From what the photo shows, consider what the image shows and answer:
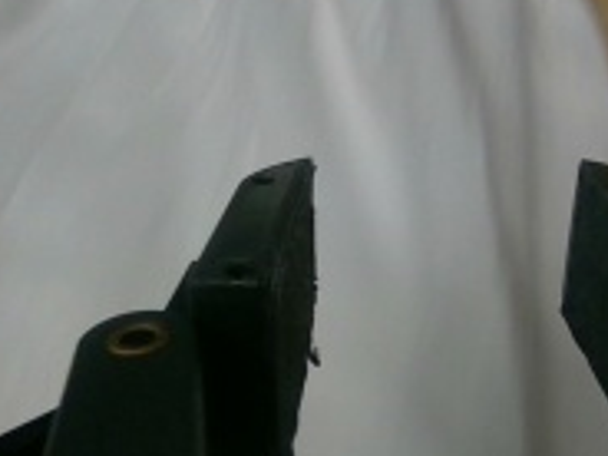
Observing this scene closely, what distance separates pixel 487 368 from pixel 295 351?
0.340 feet

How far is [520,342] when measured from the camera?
181mm

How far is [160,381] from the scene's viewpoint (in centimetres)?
6.6

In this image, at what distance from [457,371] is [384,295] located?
0.099 feet

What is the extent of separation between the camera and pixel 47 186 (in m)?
0.253

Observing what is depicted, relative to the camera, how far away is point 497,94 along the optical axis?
225mm

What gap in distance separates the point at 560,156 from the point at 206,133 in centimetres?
11.7

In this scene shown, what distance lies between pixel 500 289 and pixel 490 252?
11 mm

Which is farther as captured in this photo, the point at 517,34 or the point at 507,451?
the point at 517,34

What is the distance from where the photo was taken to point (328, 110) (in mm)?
240

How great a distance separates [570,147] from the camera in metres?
0.210

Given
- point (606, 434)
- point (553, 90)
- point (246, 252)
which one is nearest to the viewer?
point (246, 252)

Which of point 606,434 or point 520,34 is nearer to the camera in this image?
point 606,434

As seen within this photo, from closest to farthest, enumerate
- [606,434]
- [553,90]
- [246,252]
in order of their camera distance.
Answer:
[246,252] → [606,434] → [553,90]

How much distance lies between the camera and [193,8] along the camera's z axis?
0.980 feet

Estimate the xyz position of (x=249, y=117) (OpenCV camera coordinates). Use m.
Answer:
(-0.018, -0.038, 0.247)

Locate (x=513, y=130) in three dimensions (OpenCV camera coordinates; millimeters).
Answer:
(65, -30, 216)

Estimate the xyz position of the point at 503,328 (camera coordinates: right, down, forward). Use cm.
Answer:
(5.2, 2.6, 18.4)

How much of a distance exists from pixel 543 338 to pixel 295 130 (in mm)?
105

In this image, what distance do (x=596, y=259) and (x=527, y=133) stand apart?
131 mm

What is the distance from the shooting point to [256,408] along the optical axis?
0.258 feet

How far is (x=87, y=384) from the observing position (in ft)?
0.218
